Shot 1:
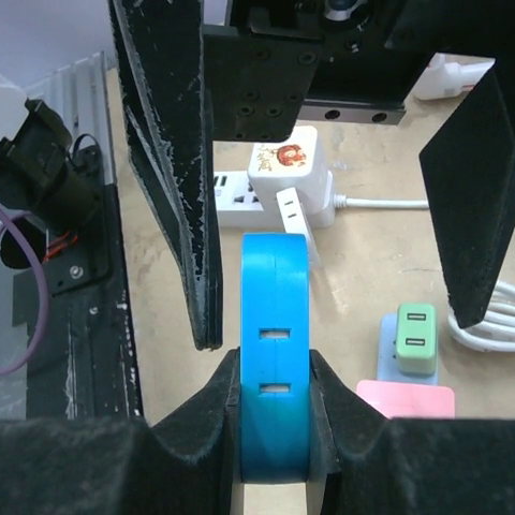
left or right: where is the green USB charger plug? right
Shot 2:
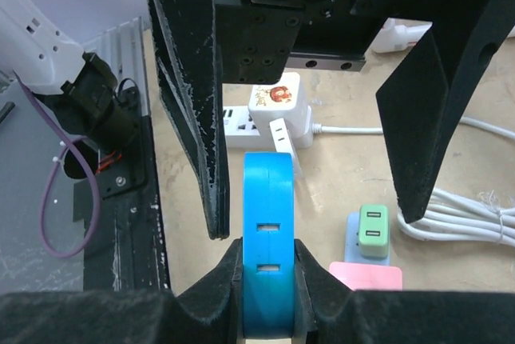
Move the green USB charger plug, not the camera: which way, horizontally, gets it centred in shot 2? left
